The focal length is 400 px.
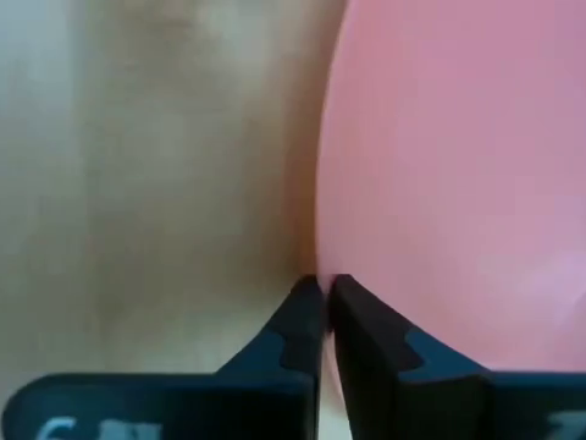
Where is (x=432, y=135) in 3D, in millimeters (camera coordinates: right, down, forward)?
(42, -26, 121)

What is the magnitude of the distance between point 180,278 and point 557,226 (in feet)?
0.479

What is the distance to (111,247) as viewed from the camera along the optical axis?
3.07 inches

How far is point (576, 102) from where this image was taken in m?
0.145

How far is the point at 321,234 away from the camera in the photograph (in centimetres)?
11.1

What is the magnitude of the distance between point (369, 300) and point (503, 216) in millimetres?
82

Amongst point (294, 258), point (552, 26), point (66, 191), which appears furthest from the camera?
point (552, 26)

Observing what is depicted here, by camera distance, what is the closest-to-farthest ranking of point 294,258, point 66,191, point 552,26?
point 66,191 → point 294,258 → point 552,26

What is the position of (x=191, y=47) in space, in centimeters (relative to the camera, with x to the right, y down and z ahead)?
(-2.1, -3.5, 7.9)

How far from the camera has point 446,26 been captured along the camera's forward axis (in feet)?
0.376

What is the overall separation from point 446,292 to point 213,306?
0.275ft

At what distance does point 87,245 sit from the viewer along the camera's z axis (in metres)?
0.075

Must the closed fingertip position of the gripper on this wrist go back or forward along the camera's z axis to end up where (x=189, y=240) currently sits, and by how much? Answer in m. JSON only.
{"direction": "back", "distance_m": 0.022}

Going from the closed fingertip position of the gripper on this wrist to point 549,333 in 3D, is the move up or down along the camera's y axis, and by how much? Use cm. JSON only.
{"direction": "down", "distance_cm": 2.8}

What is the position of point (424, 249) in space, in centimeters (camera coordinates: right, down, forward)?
(4.2, 1.0, 12.9)

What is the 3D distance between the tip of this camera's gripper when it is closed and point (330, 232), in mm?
17

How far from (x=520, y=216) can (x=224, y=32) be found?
0.122 metres

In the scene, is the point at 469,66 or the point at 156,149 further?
the point at 469,66

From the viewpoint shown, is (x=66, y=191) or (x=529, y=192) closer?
(x=66, y=191)

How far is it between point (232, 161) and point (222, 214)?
0.040 ft

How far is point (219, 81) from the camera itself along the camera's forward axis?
0.084 meters

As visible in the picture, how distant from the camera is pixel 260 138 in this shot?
0.093 meters

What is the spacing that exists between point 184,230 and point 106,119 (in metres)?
0.027

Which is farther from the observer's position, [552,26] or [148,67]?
[552,26]

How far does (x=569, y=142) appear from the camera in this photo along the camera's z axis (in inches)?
5.82

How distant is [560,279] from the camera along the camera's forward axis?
6.48 inches

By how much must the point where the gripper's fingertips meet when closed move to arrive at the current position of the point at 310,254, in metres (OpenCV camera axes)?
(-0.003, -0.011, 0.001)
